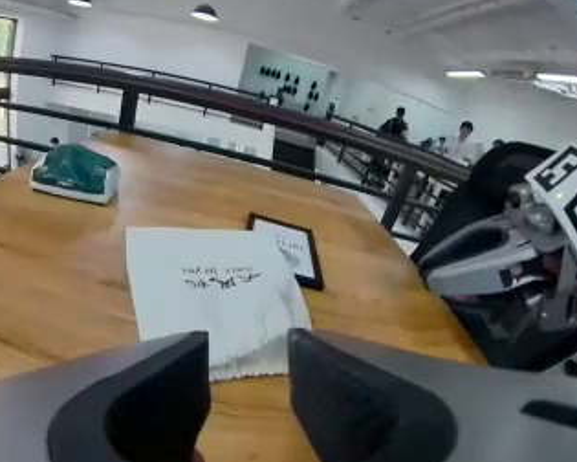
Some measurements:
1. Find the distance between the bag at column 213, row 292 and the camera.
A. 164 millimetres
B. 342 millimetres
B
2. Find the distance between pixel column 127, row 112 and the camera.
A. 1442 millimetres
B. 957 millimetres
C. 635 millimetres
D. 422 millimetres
B
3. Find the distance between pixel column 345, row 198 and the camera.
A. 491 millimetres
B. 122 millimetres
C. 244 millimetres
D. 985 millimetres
D
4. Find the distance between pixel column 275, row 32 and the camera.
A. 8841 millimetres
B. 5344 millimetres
B
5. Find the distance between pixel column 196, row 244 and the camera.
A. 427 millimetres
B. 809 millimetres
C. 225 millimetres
A
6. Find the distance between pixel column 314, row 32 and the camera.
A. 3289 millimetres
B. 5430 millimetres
B
